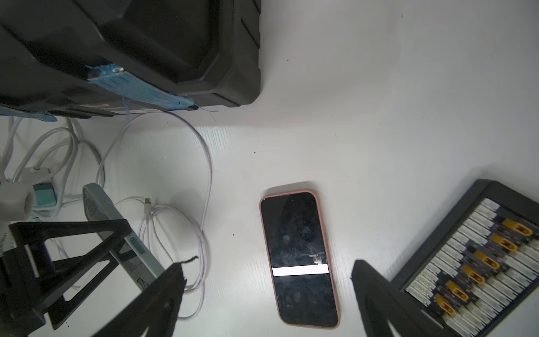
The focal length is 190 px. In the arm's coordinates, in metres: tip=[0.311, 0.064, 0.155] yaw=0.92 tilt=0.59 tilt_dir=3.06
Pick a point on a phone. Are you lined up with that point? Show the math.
Phone: at (292, 223)
Where the gripper would land: (306, 216)
Offset right in the picture ≈ -0.016 m
Offset up in the picture ≈ -0.010 m
Picture right, in the arm's axes = (cos(yaw), sin(yaw)) = (cos(0.92), sin(0.92)) = (0.606, 0.796)
Picture up, in the arm's axes = (-sin(yaw), cos(yaw)) = (-0.796, 0.606)
Move = offset right * picture right + offset up * picture up = -0.016 * (0.606, 0.796) + (-0.010) * (-0.796, 0.606) = (-0.002, -0.019) m
Target = tip + move = (0.311, 0.064) + (-0.002, -0.019) = (0.309, 0.045) m
Distance to move = sqrt((-0.002)^2 + (-0.019)^2) = 0.019 m
Lined up (within 0.02 m)? 0.019 < 0.02, so yes
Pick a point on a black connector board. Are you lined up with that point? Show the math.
Black connector board: at (470, 273)
Where the gripper would land: (306, 216)
Offset right in the picture ≈ 0.143 m
Offset up in the picture ≈ -0.032 m
Picture right, in the arm's axes = (cos(yaw), sin(yaw)) = (cos(0.92), sin(0.92)) = (0.606, 0.796)
Picture up, in the arm's axes = (-sin(yaw), cos(yaw)) = (-0.796, 0.606)
Move = offset right * picture right + offset up * picture up = 0.143 * (0.606, 0.796) + (-0.032) * (-0.796, 0.606) = (0.112, 0.094) m
Target = tip + move = (0.311, 0.064) + (0.112, 0.094) = (0.423, 0.158) m
Distance to move = sqrt(0.112^2 + 0.094^2) = 0.146 m
Lined up (within 0.02 m)? 0.146 >= 0.02, so no
